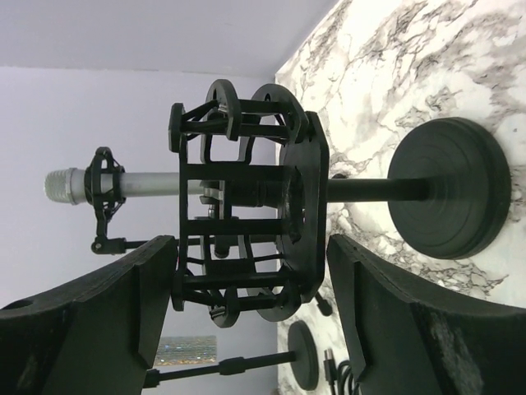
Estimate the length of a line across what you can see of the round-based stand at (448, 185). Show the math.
Actual size ~ 10.3 cm
Opposite edges: (447, 118), (451, 258)
Apparent size = sqrt((451 - 447)**2 + (258 - 118)**2) = 140 px
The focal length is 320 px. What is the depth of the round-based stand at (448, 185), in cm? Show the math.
Depth = focal length * actual size / apparent size = 320 * 10.3 / 140 = 23.5 cm
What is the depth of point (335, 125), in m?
0.430
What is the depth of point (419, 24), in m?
0.275
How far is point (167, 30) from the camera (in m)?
0.509
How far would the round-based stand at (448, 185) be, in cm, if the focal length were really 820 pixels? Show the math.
Depth = focal length * actual size / apparent size = 820 * 10.3 / 140 = 60.3 cm
